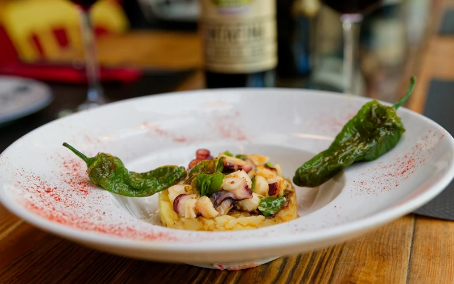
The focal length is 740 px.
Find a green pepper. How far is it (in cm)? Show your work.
Location: (356, 142)
Edges: (298, 186), (415, 81)
Size in pixels = √((415 - 298)² + (186 - 81)²) = 157 px
True size ≈ 10.5 cm
Depth = focal length · true size / size in pixels = 740 · 10.5 / 157 = 49.5 cm
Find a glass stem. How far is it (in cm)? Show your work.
Location: (91, 59)
Edges: (84, 9), (97, 104)
Size in pixels = √((97 - 84)² + (104 - 9)²) = 96 px
True size ≈ 9.6 cm
Depth = focal length · true size / size in pixels = 740 · 9.6 / 96 = 74.0 cm
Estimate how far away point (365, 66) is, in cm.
92.8
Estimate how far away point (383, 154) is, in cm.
48.9
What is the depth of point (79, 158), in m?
0.500
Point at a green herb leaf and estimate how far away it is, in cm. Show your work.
Location: (208, 183)
Edges: (195, 187), (223, 178)
Size in pixels = √((223 - 195)² + (187 - 178)²) = 29 px
True size ≈ 1.8 cm
Depth = focal length · true size / size in pixels = 740 · 1.8 / 29 = 45.9 cm
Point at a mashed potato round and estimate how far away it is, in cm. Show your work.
Location: (226, 219)
Edges: (161, 218), (297, 214)
Size in pixels = √((297 - 161)² + (218 - 214)²) = 136 px
True size ≈ 8.2 cm
Depth = focal length · true size / size in pixels = 740 · 8.2 / 136 = 44.6 cm
